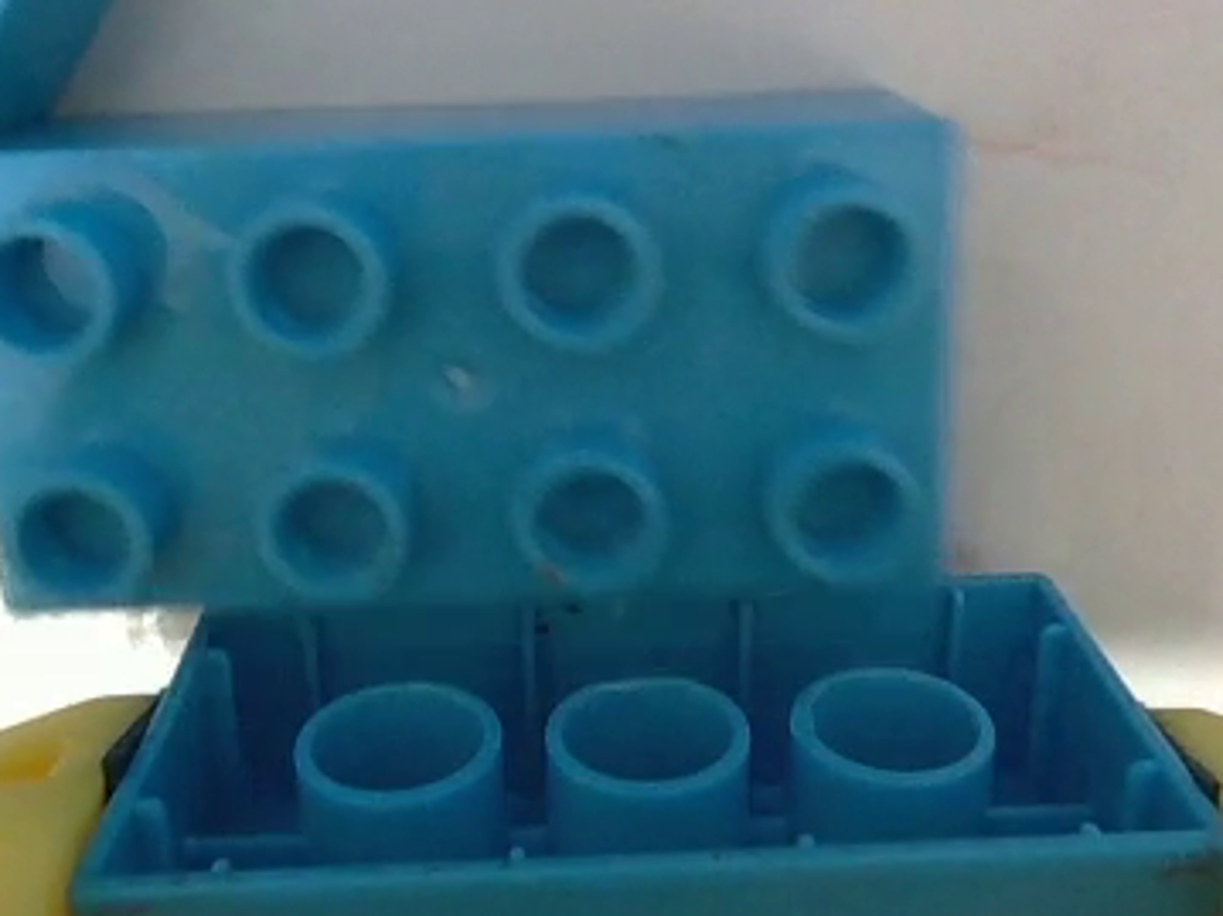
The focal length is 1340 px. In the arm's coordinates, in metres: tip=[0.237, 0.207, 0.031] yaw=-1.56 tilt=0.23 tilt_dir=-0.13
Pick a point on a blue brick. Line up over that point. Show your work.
Blue brick: pixel (645, 808)
Where the gripper would land: (656, 791)
Gap right in the picture ≈ -0.001 m
Gap up in the picture ≈ 0.010 m
Picture right, in the arm's axes = (cos(yaw), sin(yaw)) = (cos(-1.56), sin(-1.56)) = (0.011, -1.000)
Picture up, in the arm's axes = (-sin(yaw), cos(yaw)) = (1.000, 0.011)
Move = gap right · picture right + gap up · picture up = -0.001 · (0.011, -1.000) + 0.010 · (1.000, 0.011) = (0.010, 0.001) m
New position = tip + move = (0.237, 0.207) + (0.010, 0.001) = (0.247, 0.208) m
Length of the move = √(0.010² + 0.001²) = 0.010 m
Lined up before the move (within 0.02 m)? 0.010 < 0.02, so yes
